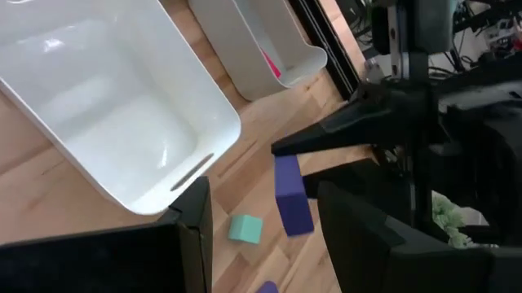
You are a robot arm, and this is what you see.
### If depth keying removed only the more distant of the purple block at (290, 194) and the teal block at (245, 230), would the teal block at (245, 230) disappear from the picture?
yes

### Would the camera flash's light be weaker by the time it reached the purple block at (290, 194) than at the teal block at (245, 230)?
no

